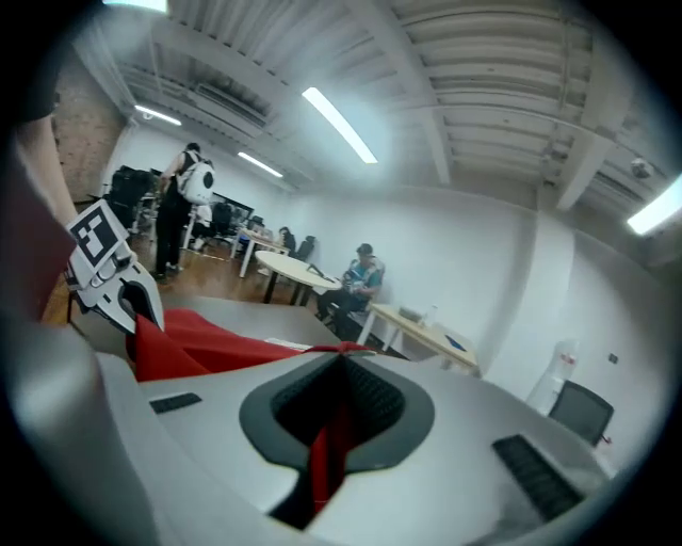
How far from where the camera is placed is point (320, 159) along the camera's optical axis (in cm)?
337.9

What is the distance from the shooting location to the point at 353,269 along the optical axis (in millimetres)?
2170

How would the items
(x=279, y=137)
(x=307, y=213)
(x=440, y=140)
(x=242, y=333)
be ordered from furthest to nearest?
(x=307, y=213), (x=279, y=137), (x=440, y=140), (x=242, y=333)

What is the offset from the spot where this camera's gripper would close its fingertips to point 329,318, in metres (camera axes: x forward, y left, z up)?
(2.034, 0.140, -0.635)

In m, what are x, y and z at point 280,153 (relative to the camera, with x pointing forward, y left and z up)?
(3.256, 1.435, 2.766)

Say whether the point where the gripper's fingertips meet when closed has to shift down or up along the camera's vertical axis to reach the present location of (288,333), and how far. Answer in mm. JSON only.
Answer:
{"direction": "down", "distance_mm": 185}

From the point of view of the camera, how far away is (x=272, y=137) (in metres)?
2.935

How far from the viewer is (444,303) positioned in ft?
6.408

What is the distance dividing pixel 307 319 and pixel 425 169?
9.708 ft

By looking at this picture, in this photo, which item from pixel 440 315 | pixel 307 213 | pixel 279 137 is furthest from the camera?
pixel 307 213

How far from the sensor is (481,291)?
1.672 metres

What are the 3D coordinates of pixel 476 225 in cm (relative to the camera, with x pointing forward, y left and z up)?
(178.8, -187.7, 58.6)

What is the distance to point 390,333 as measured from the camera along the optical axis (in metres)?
2.351

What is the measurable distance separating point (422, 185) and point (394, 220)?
2.504 ft

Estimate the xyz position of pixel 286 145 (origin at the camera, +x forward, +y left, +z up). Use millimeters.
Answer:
(3163, 1288, 2902)

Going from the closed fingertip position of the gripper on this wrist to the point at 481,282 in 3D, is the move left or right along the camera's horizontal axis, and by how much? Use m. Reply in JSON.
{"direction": "right", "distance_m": 1.829}

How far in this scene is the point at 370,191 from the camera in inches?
118.66

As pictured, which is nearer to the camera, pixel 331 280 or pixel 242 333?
pixel 242 333

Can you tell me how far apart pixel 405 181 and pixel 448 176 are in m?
0.804

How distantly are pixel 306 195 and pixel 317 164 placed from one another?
38.64 inches

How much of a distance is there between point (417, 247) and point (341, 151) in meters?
2.289

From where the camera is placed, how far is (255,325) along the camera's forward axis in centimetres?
49.6

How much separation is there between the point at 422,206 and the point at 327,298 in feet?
6.684

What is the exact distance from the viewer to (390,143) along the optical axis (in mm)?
2067

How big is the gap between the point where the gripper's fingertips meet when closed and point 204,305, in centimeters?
58.0

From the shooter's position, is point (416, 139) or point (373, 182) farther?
point (373, 182)
